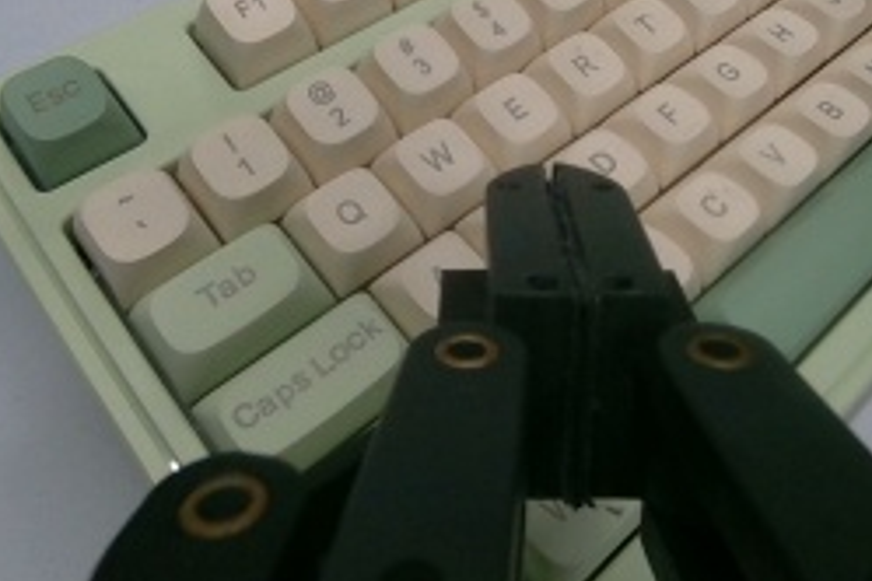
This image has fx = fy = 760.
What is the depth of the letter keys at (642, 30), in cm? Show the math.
Actual span ≈ 1.7 cm
Edges: (623, 4), (671, 69)
Span in pixels = √((671 - 623)² + (69 - 4)²) = 81 px
Depth = focal length · actual span / span in pixels = 760 · 1.7 / 81 = 16.0 cm
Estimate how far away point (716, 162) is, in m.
0.145
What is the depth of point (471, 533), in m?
0.050
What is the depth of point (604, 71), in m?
0.152
